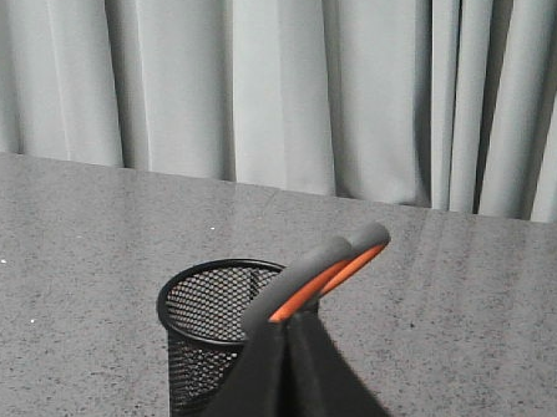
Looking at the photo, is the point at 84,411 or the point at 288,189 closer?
the point at 84,411

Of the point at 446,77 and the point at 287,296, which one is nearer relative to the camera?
the point at 287,296

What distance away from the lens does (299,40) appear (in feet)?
2.246

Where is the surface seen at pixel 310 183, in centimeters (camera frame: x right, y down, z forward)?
(4.0, -3.1, 75.3)

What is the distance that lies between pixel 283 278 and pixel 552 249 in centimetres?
46.6

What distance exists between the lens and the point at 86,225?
641 mm

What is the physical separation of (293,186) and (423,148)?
166 mm

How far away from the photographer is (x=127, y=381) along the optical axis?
421 millimetres

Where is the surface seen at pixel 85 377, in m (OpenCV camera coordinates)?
(-0.132, 0.116, 0.424)

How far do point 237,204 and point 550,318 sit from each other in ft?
1.147

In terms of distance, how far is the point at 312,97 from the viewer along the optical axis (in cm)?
71.2

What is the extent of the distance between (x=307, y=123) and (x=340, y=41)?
0.344ft

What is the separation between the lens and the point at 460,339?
0.479m

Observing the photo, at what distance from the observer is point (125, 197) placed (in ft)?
2.337

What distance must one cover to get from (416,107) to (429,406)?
40.8 centimetres

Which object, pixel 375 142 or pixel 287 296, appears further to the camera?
pixel 375 142

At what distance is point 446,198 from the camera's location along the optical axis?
0.739 metres

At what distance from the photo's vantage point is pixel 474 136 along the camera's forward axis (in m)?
0.707

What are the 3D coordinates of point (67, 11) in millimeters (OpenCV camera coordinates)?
(-248, -232, 725)

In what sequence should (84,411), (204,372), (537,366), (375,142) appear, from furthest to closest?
(375,142) > (537,366) > (84,411) > (204,372)

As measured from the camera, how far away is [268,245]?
614 millimetres

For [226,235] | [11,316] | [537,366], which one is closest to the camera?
[537,366]

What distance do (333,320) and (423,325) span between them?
73mm
